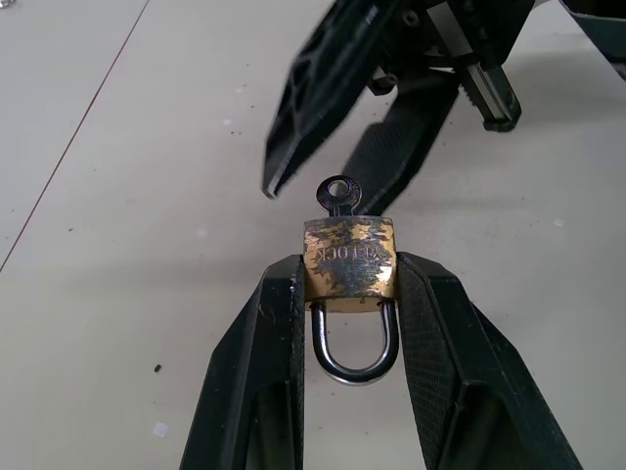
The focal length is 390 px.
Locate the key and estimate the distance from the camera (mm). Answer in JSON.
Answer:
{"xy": [339, 194], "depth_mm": 109}

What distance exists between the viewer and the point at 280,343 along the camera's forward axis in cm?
6.6

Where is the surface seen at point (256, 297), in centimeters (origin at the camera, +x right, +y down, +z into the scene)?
(-1.2, 1.3, 8.1)

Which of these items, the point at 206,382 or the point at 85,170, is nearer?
the point at 206,382

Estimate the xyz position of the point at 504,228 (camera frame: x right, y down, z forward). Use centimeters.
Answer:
(9.7, -0.4, 19.4)

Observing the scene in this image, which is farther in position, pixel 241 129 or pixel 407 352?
pixel 241 129

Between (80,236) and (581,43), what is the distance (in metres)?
0.371

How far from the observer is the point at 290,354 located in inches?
2.52

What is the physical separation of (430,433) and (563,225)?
0.169 metres

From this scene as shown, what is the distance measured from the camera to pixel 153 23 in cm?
32.2

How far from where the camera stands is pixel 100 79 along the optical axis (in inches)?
10.92

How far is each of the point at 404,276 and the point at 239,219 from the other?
5.06 inches

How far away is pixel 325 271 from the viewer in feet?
0.305

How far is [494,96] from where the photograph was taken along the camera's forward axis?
0.431 feet

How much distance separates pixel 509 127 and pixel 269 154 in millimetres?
95

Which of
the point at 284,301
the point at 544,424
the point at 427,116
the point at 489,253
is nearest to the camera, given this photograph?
the point at 544,424

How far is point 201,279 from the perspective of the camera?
0.184 metres

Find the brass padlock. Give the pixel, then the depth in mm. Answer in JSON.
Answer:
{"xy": [349, 258], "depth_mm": 92}

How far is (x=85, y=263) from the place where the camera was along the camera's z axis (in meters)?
0.190
